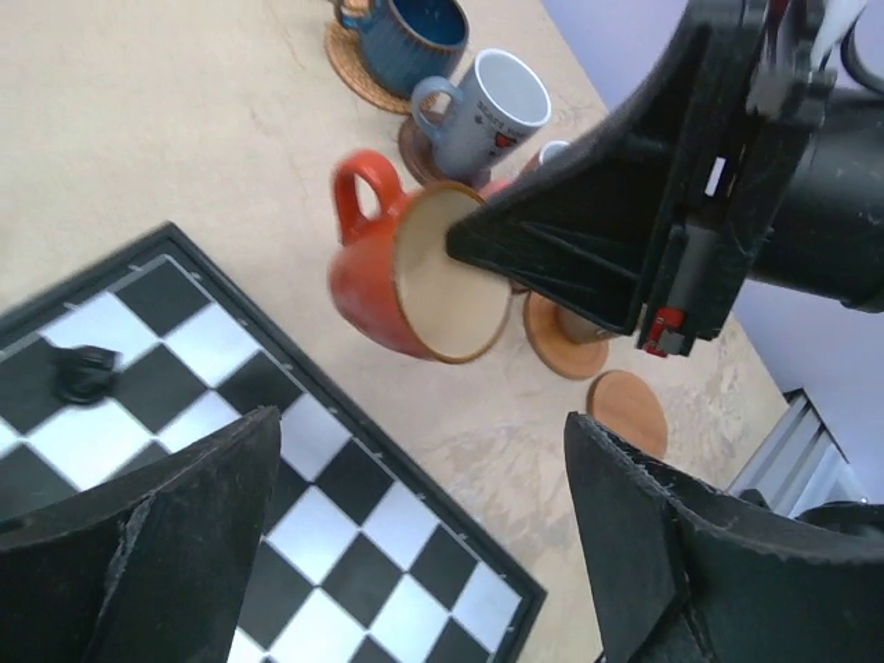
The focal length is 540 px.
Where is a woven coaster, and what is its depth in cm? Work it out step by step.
Position in the image: (341, 42)
Endpoints: (326, 26), (393, 112)
Size in the image = √((393 - 326)² + (112 - 26)²) = 109 px
True size ≈ 9.1 cm
Distance = focal length · true size / size in the image = 540 · 9.1 / 109 = 45.1 cm
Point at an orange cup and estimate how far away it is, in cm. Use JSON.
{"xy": [424, 304], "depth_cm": 21.0}
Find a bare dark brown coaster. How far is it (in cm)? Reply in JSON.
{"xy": [416, 151], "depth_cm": 44.3}
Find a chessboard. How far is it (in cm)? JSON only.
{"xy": [376, 572], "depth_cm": 28.7}
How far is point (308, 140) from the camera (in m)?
0.399
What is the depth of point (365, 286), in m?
0.183
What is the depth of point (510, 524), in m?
0.365
